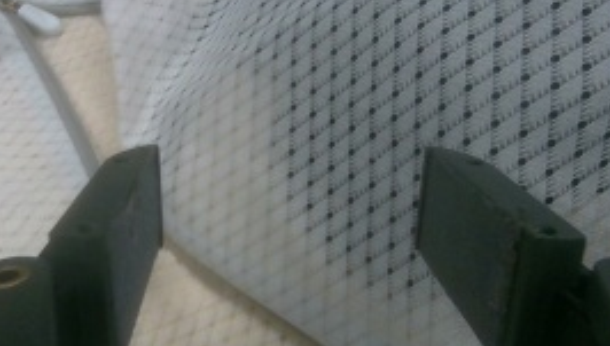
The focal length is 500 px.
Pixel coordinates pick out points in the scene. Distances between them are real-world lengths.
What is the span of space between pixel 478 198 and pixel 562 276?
16 millimetres

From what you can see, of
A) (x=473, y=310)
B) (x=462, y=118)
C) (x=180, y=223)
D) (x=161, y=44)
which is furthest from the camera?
(x=161, y=44)

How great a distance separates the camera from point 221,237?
0.161 metres

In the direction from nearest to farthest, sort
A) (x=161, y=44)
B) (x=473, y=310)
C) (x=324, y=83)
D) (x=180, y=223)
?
(x=473, y=310) → (x=324, y=83) → (x=180, y=223) → (x=161, y=44)

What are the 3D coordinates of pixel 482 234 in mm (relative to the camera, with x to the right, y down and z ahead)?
(28, 10, 84)

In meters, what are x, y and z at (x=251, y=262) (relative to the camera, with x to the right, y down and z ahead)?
(-0.017, 0.028, 0.159)

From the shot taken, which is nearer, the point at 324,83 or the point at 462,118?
the point at 462,118

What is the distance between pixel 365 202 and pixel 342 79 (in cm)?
3.4

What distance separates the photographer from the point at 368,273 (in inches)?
5.69

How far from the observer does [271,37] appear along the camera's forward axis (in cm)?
15.4

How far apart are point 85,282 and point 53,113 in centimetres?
15.1

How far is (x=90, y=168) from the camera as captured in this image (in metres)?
0.182

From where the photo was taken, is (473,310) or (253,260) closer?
(473,310)

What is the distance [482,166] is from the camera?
0.306ft

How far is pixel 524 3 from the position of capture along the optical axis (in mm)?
109

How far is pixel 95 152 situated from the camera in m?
0.186

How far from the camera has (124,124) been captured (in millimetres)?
179

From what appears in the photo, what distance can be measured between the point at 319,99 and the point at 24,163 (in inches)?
4.69

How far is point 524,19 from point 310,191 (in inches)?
2.89

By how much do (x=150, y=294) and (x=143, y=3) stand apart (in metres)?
0.111

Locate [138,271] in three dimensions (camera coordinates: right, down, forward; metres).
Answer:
(-0.028, 0.017, 0.083)

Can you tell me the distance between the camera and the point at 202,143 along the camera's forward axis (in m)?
0.162

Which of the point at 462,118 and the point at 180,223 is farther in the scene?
the point at 180,223
